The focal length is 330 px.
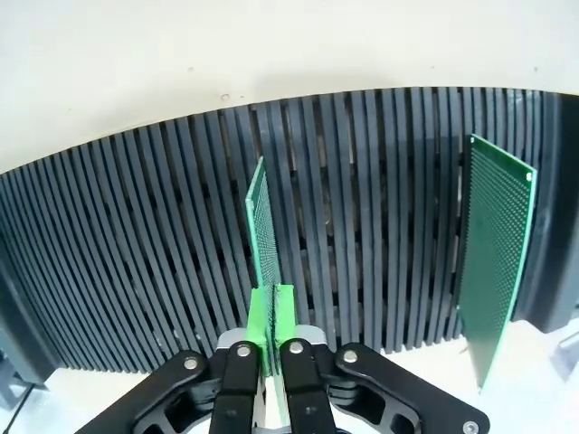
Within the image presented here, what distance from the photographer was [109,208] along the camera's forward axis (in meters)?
0.18

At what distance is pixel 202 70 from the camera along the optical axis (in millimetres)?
166

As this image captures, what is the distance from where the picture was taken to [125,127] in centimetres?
17.6

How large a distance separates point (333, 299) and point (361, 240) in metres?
0.04

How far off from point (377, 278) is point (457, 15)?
0.565 feet

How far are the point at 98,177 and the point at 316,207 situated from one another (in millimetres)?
128

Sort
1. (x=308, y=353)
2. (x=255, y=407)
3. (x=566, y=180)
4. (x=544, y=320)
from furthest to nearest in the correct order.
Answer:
(x=544, y=320) > (x=566, y=180) > (x=308, y=353) > (x=255, y=407)

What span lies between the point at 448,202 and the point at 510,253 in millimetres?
64

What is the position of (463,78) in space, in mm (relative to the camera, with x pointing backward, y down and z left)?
(-167, -89, -106)

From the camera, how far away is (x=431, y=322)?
209 millimetres

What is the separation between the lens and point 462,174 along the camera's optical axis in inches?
6.74

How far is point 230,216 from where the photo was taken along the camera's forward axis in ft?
0.58

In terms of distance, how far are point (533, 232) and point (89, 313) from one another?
1.056 ft

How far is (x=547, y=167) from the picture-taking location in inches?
6.47

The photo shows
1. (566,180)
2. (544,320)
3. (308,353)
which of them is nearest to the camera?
(308,353)

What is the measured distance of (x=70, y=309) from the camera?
0.659ft

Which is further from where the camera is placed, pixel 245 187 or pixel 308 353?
pixel 245 187

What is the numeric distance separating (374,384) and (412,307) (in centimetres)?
13.0

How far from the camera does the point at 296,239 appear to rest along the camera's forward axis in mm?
182

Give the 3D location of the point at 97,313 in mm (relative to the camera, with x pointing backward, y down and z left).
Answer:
(-203, 65, 140)

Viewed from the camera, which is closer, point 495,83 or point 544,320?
point 495,83

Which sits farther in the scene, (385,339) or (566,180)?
(385,339)

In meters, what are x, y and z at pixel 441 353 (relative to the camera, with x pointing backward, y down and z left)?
(-0.251, 0.115, -0.133)
